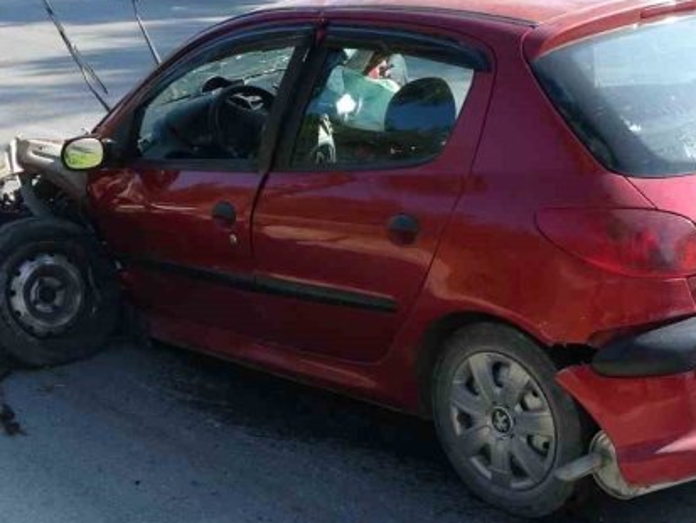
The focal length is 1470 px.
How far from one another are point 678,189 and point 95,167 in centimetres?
265

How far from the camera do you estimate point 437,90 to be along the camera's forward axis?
467cm

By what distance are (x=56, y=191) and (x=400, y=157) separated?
2.17 metres

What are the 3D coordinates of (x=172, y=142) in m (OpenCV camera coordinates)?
(-0.69, -0.47, 5.75)

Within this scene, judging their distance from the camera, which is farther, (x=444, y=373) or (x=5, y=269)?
(x=5, y=269)

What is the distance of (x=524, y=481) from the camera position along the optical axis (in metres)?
4.53

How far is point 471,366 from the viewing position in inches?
180

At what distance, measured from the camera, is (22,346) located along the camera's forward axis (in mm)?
5915

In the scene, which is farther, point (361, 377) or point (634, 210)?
point (361, 377)

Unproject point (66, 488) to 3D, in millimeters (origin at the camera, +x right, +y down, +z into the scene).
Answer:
(-963, 775, 5015)

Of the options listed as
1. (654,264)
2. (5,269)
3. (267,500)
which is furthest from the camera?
(5,269)

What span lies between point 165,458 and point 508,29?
1943 mm

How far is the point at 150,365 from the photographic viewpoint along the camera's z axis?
6150mm

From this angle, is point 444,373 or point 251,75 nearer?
point 444,373

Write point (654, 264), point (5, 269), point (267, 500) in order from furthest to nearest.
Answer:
point (5, 269) → point (267, 500) → point (654, 264)

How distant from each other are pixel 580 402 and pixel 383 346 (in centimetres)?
85

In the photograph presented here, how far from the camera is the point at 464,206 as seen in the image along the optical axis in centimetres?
443

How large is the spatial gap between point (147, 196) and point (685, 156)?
228 centimetres

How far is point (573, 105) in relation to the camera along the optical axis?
433 centimetres

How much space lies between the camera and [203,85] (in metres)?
5.82

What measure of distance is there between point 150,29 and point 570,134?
1275 centimetres

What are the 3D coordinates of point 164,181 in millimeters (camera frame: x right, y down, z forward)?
(-709, -309, 5648)

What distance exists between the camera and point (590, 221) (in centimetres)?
413
